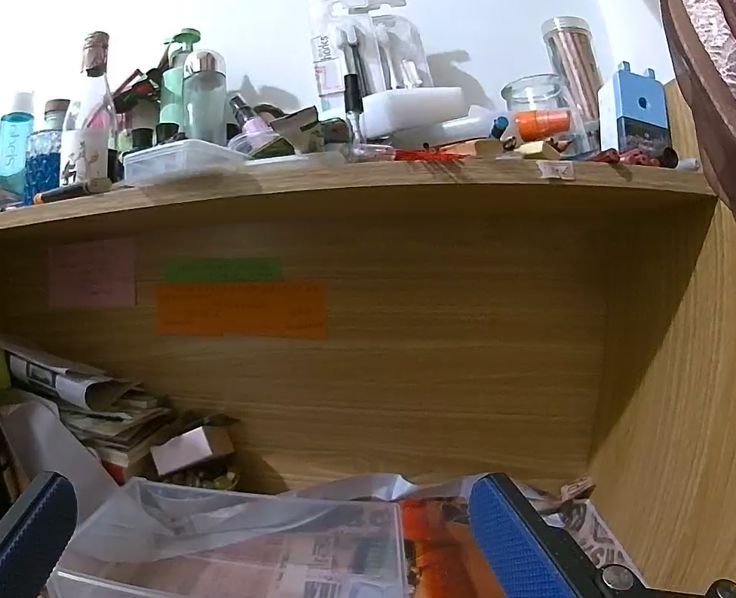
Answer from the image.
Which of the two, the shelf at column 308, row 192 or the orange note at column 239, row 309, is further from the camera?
the orange note
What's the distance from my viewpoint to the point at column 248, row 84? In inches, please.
around 19.8 in
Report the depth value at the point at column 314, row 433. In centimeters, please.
around 51.7 cm
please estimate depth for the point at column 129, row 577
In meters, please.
around 0.325 m
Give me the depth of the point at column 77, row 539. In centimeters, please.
around 26.9 cm
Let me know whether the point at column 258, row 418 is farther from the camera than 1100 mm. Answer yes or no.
no
